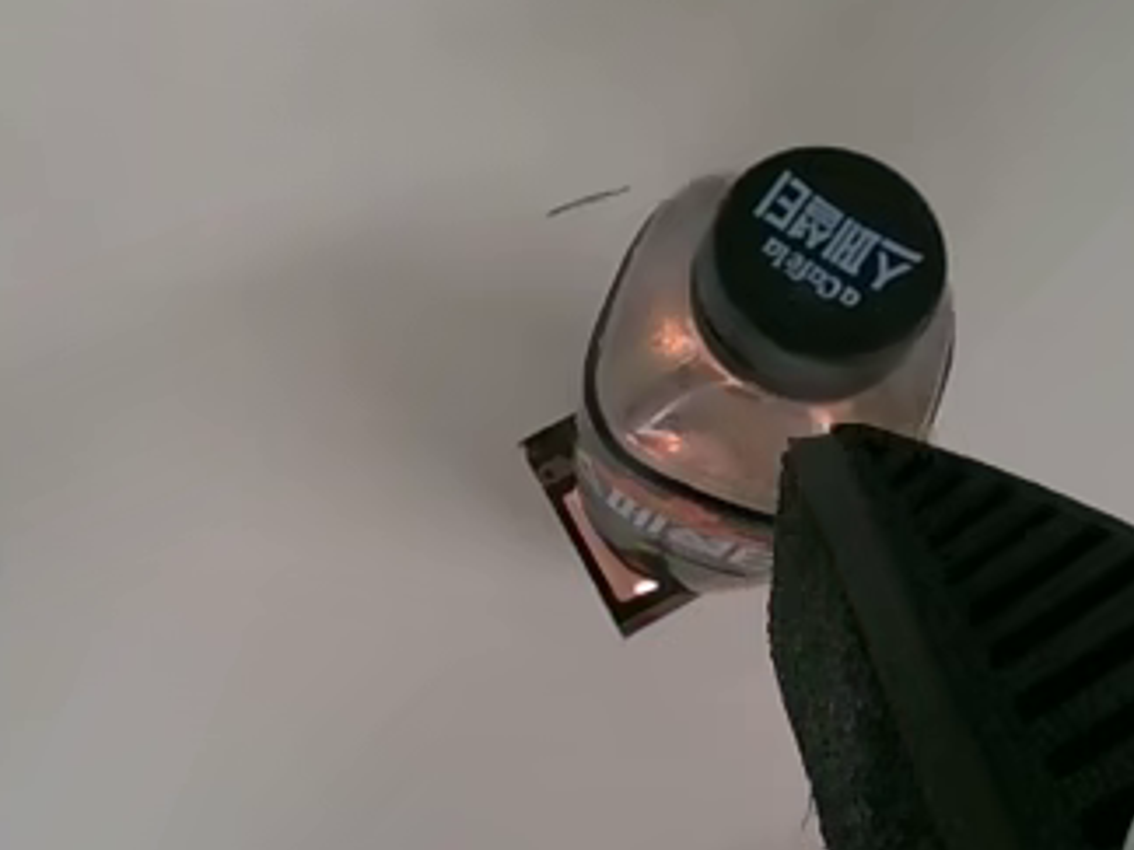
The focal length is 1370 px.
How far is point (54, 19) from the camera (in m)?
0.427
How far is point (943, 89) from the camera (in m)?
0.415
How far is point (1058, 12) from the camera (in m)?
0.422
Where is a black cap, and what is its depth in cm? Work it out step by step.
Location: (820, 278)
Opposite edges: (764, 386), (876, 160)
Apparent size = sqrt((876 - 764)^2 + (386 - 160)^2) = 252 px
True size: about 4.3 cm
Distance = focal length * true size / apparent size = 1370 * 4.3 / 252 = 23.4 cm
